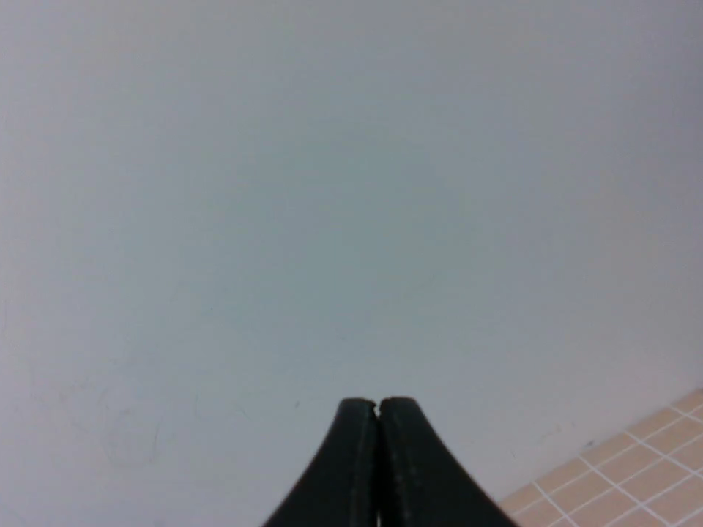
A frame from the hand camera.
The camera sees pixel (613, 221) at a depth of 587 mm.
A straight line from pixel (613, 221) to pixel (556, 269) would be 65 mm long.
The camera sees pixel (433, 98) at a depth of 545 mm.
Pixel (633, 121) lies at a distance from pixel (509, 99) of about 113 mm.
Of pixel (696, 314) and pixel (25, 151), the one with the larger depth is pixel (696, 314).
Looking through the camera, pixel (556, 269) is about 588 mm away.
The range from the camera to pixel (633, 121) is 572 mm.
The distance from the camera to pixel (509, 99) is 554 mm.
